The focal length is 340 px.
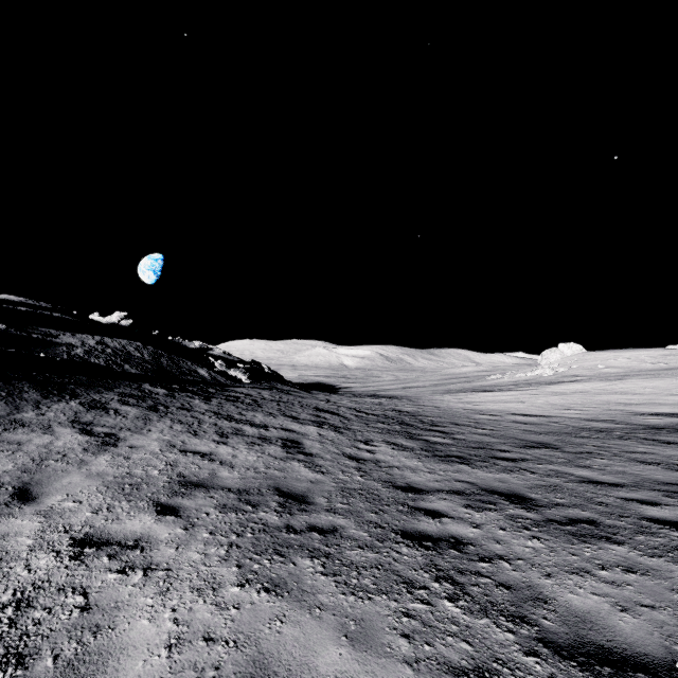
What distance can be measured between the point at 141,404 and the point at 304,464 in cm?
845

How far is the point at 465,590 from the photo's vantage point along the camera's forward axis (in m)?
3.54

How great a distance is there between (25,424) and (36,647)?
28.1 ft

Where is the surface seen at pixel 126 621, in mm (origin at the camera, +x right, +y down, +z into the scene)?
(-1818, 2417, 2902)

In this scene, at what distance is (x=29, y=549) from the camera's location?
3924mm

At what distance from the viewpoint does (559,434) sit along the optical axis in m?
12.6

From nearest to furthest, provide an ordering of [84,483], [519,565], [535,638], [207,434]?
[535,638] < [519,565] < [84,483] < [207,434]

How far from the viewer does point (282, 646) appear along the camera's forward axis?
105 inches

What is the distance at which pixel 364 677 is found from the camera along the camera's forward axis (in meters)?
2.43

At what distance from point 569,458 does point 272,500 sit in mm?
8399

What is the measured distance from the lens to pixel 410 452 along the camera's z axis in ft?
31.5

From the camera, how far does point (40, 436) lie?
807 centimetres

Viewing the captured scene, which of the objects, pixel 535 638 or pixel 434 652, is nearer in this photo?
pixel 434 652

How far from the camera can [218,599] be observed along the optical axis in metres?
3.17

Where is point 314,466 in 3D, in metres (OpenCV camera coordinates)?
(-0.57, 2.94, 7.80)

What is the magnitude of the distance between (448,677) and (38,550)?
4.49m

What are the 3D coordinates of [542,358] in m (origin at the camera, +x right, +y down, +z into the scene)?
(28.01, 2.69, 46.56)

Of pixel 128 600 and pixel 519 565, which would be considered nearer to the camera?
pixel 128 600

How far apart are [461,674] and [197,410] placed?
12.5 meters

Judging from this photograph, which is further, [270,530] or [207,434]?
[207,434]

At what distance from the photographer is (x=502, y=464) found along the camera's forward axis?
8781mm

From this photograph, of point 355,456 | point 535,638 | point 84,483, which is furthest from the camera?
point 355,456

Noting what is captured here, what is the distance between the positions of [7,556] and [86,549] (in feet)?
2.54
